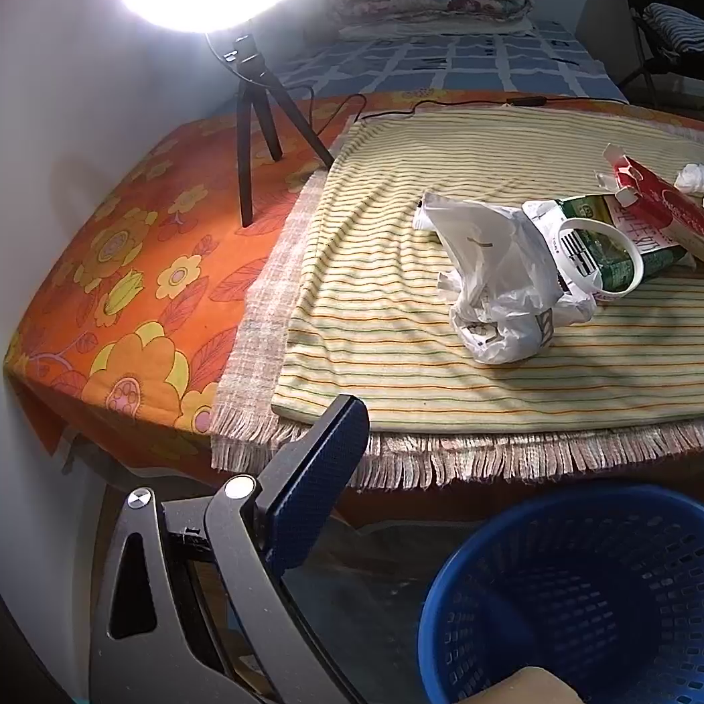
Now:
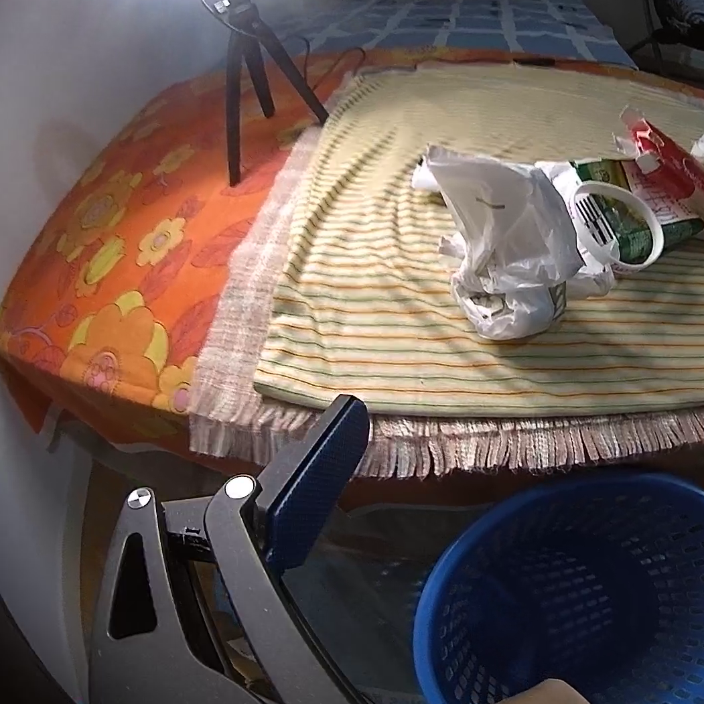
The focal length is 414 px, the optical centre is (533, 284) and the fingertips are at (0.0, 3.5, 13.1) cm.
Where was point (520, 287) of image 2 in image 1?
[510, 316]
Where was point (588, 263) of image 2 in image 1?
[573, 292]
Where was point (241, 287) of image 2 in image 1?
[257, 319]
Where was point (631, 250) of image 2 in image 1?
[613, 279]
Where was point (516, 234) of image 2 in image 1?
[504, 269]
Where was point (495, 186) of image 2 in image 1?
[483, 227]
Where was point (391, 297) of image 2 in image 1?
[395, 328]
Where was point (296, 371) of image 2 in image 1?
[311, 395]
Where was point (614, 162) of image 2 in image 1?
[597, 197]
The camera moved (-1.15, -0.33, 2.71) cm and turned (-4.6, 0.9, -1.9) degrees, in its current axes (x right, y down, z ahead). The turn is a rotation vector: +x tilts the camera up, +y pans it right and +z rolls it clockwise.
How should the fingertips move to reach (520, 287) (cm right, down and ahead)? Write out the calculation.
Same point in image 1: (510, 316)
Lens distortion: small
With the camera's turn undone = (510, 316) rotated by (4.6, -0.9, 1.9) degrees = (503, 282)
Parallax in x = 503 - 520 = -17 px
Pixels from centre = 503 - 533 = -30 px
Depth = (focal length · move right - pixels from centre · move ahead) / parallax = (414 · (-1.15) - (-30) · 2.71) / (-17) = (-476.1 - (-81.3)) / (-17) = -394.8 / (-17) = 23.2 cm
Right of the camera = (x - centre x) · depth / focal length = (520 - 533) · 23.2 / 414 = -0.7 cm
Down from the camera = (y - centre y) · depth / focal length = (287 - 284) · 23.2 / 414 = 0.2 cm
From the fingertips = (right, down, depth) - fingertips = (-0.7, 0.2, 23.2) - (0.0, 3.5, 13.1) = (-0.7, -3.3, 10.1) cm
Would the fingertips close on that exact spot? no
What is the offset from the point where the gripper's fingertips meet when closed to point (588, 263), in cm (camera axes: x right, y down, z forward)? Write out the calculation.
Same point in image 1: (573, 292)
Lens distortion: small
With the camera's turn undone = (573, 292) rotated by (4.6, -0.9, 1.9) degrees = (567, 260)
Parallax in x = 567 - 588 = -21 px
Pixels from centre = 567 - 533 = 34 px
Depth = (focal length · move right - pixels from centre · move ahead) / parallax = (414 · (-1.15) - 34 · 2.71) / (-21) = (-476.1 - 92.14) / (-21) = -568.24 / (-21) = 27.1 cm
Right of the camera = (x - centre x) · depth / focal length = (588 - 533) · 27.1 / 414 = 3.6 cm
Down from the camera = (y - centre y) · depth / focal length = (263 - 284) · 27.1 / 414 = -1.4 cm
From the fingertips = (right, down, depth) - fingertips = (3.6, -1.4, 27.1) - (0.0, 3.5, 13.1) = (3.6, -4.9, 14.0) cm
Would the fingertips close on that exact spot? no
